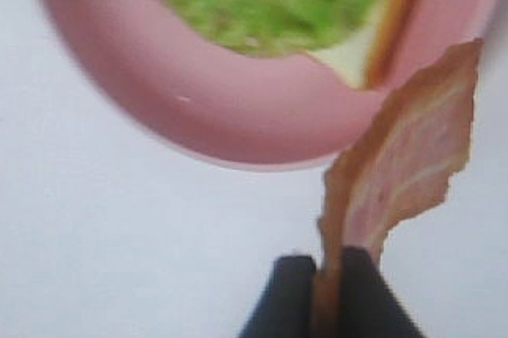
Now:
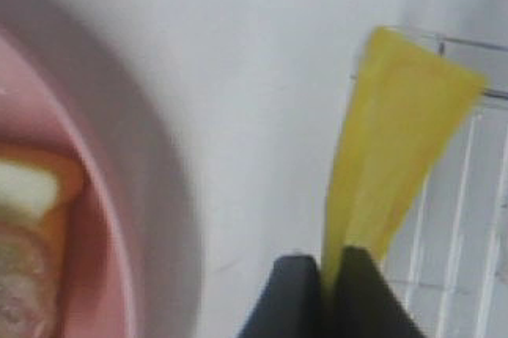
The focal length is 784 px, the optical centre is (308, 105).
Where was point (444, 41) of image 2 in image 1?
out of view
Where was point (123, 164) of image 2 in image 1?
out of view
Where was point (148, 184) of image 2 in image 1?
out of view
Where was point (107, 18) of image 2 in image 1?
out of view
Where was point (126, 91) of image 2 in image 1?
out of view
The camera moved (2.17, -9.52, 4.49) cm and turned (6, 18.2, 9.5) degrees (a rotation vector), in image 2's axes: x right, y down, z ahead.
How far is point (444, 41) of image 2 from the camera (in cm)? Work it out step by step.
Same point in image 1: out of view, so can't triangulate
Estimated depth ≈ 23.7 cm
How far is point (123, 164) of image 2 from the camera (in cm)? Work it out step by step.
Same point in image 1: out of view, so can't triangulate
Estimated depth ≈ 24.8 cm
